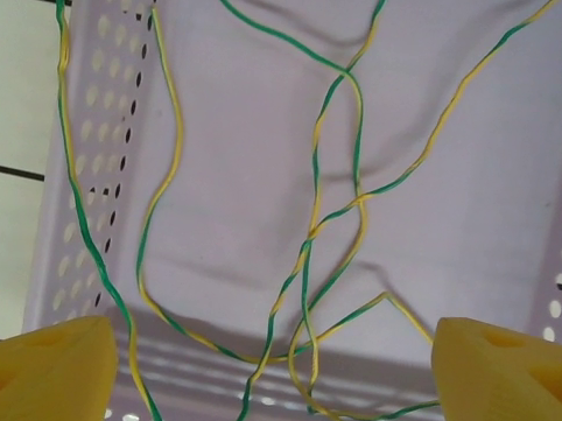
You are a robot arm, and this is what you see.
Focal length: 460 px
| fingers-to-lilac basket seen at x=107, y=41 vertical offset, gripper frame | Up by 1.4 inches. |
| the lilac basket seen at x=107, y=41 left/right of gripper | Left. |
| estimated depth of the lilac basket seen at x=107, y=41 | 7.6 inches. |
